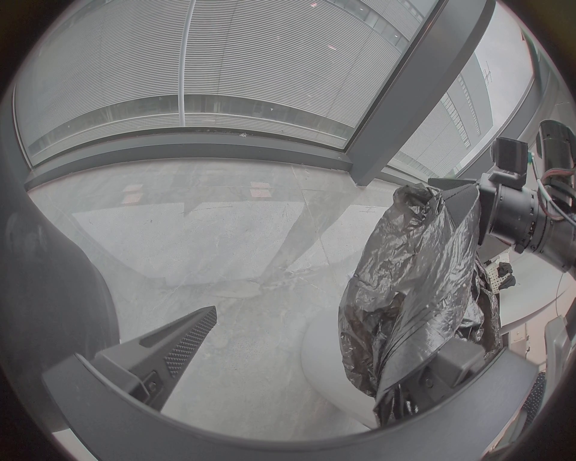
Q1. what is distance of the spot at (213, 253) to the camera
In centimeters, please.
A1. ~26.1 centimeters

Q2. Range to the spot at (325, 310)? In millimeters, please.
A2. ~271 millimeters

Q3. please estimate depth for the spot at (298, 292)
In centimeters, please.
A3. ~27.5 centimeters

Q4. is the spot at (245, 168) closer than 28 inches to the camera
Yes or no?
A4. Yes

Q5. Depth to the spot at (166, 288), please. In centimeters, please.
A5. ~20.5 centimeters

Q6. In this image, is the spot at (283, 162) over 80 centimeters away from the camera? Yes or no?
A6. No

